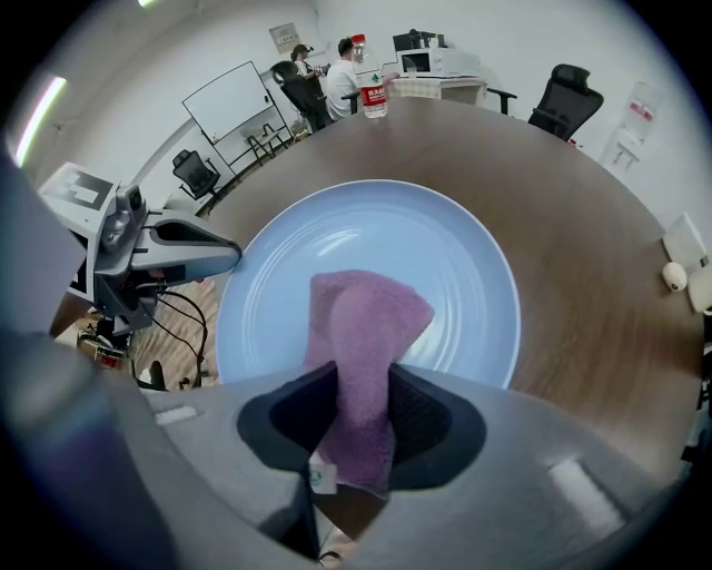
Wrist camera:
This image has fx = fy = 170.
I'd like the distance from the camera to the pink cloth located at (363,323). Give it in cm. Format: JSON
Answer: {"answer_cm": 9.9}
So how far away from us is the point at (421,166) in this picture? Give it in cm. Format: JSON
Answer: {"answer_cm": 21.4}
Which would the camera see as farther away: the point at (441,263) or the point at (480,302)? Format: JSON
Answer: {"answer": "point at (441,263)"}
